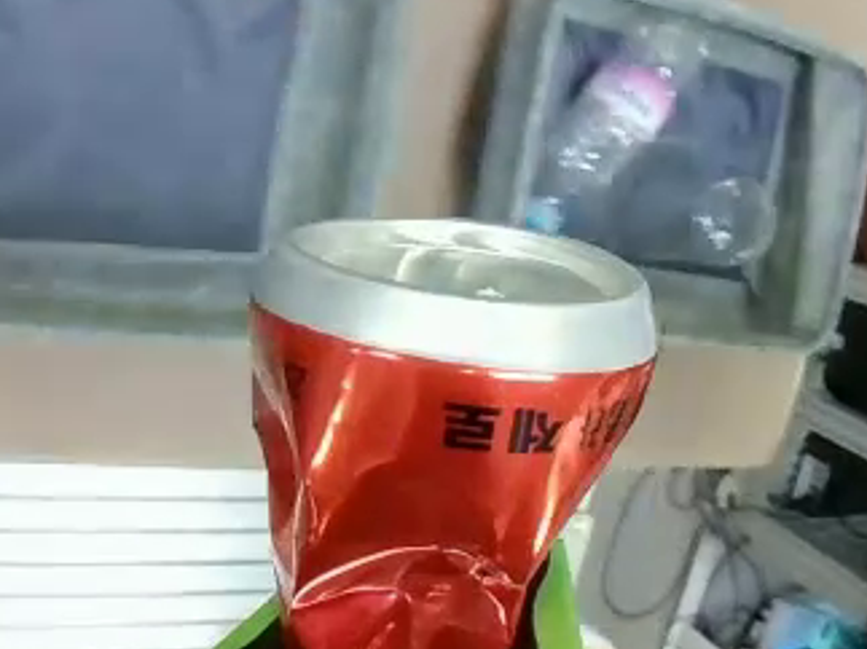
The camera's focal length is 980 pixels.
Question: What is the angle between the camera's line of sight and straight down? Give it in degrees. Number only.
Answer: 30

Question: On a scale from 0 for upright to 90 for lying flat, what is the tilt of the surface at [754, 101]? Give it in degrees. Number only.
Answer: 84

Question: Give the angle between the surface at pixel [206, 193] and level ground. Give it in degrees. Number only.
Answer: 2

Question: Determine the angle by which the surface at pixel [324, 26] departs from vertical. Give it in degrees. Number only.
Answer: 64

